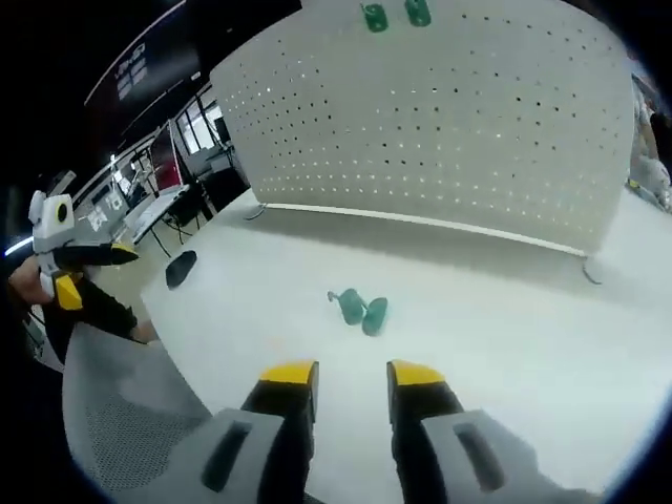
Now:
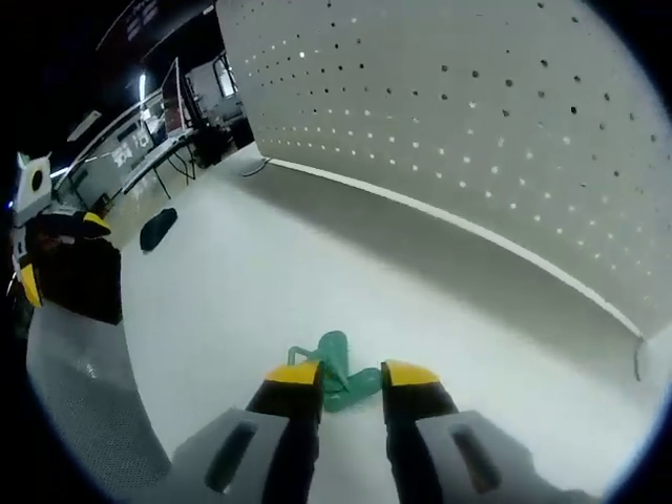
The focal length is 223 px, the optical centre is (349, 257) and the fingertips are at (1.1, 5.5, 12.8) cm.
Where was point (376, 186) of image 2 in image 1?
[365, 210]
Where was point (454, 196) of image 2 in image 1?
[430, 204]
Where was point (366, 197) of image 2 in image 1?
[360, 220]
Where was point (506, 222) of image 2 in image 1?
[473, 213]
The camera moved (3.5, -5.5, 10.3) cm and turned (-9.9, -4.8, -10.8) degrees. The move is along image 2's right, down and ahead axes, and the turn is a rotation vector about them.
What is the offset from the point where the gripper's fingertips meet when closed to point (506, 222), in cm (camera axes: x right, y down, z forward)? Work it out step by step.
Match in image 1: (473, 213)
Lens distortion: too large to triangulate
Depth ≈ 16.7 cm
Right of the camera ≈ 14.6 cm
Down from the camera ≈ -3.3 cm
Offset = (right, down, depth) − fingertips = (14.6, -3.3, 16.7) − (1.1, 5.5, 12.8) = (13.5, -8.8, 3.9) cm
Between the fingers? no
